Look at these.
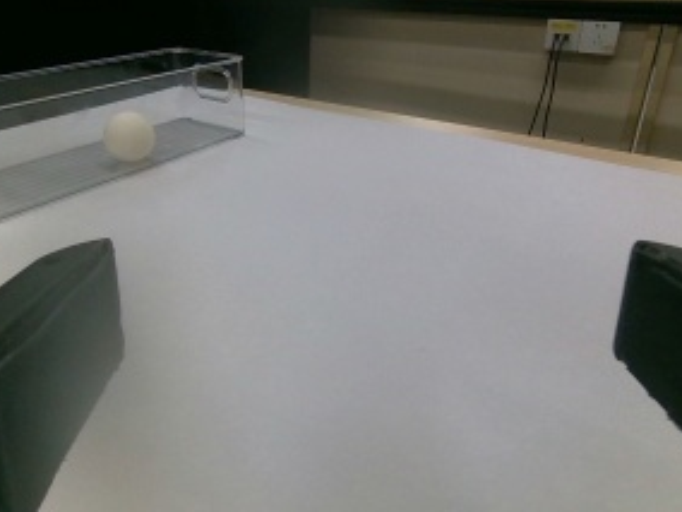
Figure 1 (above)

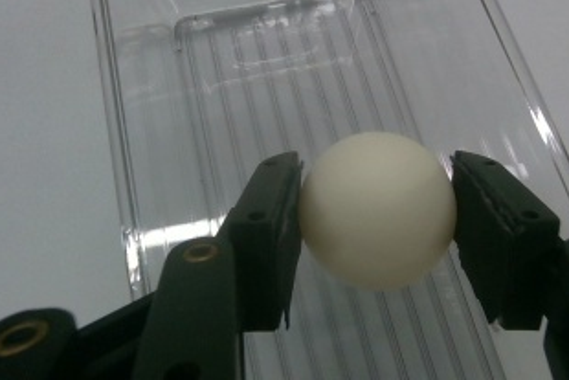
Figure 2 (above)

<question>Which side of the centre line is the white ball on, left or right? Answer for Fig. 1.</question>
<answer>Left</answer>
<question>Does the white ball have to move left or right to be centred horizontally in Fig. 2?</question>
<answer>Left</answer>
